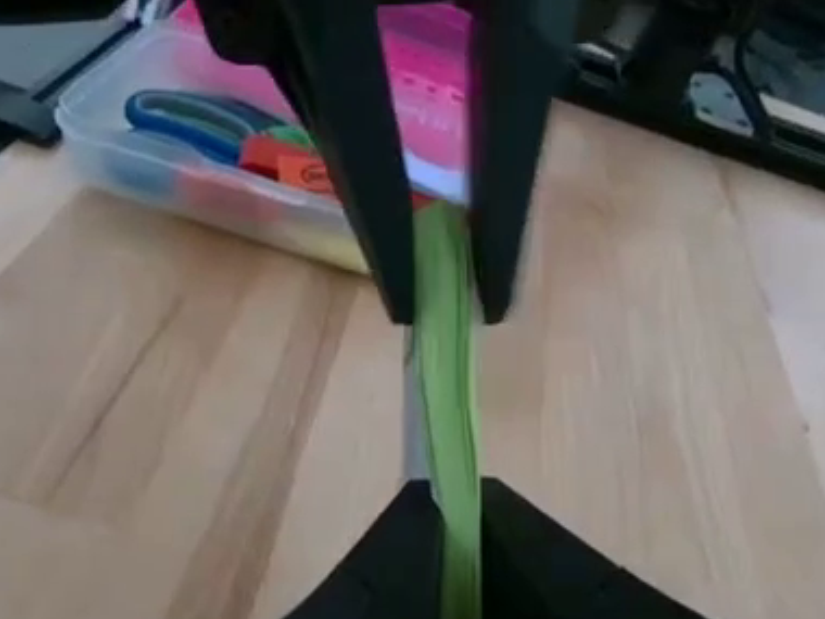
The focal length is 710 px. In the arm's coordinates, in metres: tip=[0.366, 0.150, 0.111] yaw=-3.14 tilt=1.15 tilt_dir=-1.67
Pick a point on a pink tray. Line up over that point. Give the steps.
Pink tray: at (422, 79)
Going straight down, the gripper lands at: (447, 507)
Offset right in the image ≈ 0.038 m, ignoring height (the point only appears left of the landing spot because of the viewpoint)
Offset up in the image ≈ 0.421 m
Image right, in the arm's axes = (cos(yaw), sin(yaw)) = (cos(-3.14), sin(-3.14)) = (-1.000, -0.002)
Image up, in the arm's axes = (-sin(yaw), cos(yaw)) = (0.002, -1.000)
Move = offset right × image right + offset up × image up = 0.038 × (-1.000, -0.002) + 0.421 × (0.002, -1.000) = (-0.037, -0.421) m
Target = tip + move = (0.366, 0.150) + (-0.037, -0.421) = (0.329, -0.271) m
Distance to move = √((-0.037)² + (-0.421)²) = 0.423 m
Lined up already (within 0.02 m)? 0.423 ≥ 0.02, so no
